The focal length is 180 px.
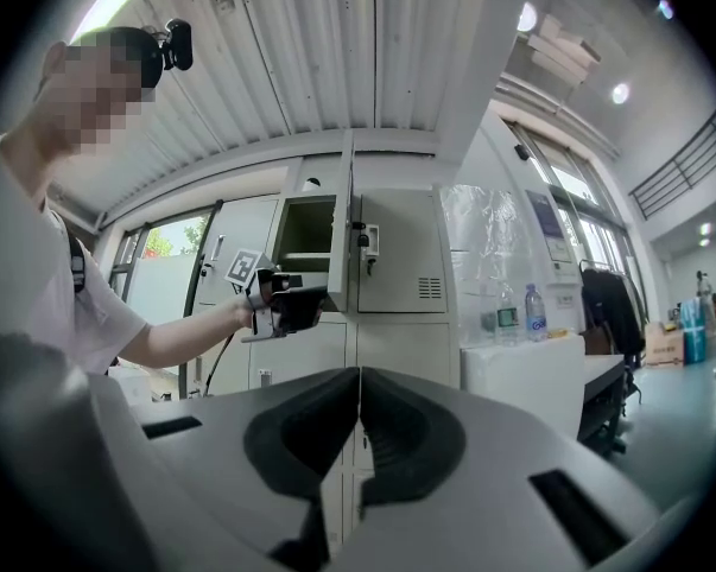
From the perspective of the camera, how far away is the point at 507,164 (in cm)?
121.5

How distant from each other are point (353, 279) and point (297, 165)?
1.312 metres

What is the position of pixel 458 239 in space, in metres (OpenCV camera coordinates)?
(0.349, -0.161, 0.561)

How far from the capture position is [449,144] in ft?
3.483

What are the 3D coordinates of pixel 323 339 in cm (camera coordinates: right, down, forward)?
(-9.5, 14.9, 48.1)

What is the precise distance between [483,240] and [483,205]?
0.194 meters

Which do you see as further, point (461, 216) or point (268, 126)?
point (268, 126)

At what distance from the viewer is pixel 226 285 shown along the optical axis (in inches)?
21.52

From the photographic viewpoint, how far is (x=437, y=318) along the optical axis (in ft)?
1.573

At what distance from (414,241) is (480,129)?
213.3 cm

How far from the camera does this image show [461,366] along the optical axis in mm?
446

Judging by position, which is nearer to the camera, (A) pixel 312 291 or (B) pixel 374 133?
(A) pixel 312 291

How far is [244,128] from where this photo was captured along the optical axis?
1112 millimetres

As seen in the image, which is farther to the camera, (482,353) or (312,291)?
(482,353)

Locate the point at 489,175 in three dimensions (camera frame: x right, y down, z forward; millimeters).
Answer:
(1133, -947, 1178)

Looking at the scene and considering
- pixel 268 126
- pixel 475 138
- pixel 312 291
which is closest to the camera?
pixel 312 291

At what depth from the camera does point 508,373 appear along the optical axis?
40.8 cm

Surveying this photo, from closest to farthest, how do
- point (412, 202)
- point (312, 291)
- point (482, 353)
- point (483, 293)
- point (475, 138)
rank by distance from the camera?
point (312, 291), point (482, 353), point (483, 293), point (412, 202), point (475, 138)

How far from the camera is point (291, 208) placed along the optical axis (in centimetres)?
66.3

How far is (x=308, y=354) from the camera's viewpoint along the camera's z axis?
1.548 feet

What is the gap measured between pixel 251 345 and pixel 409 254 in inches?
22.04

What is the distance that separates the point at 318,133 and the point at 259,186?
74.1 cm

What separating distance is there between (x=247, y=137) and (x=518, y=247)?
7.047 ft
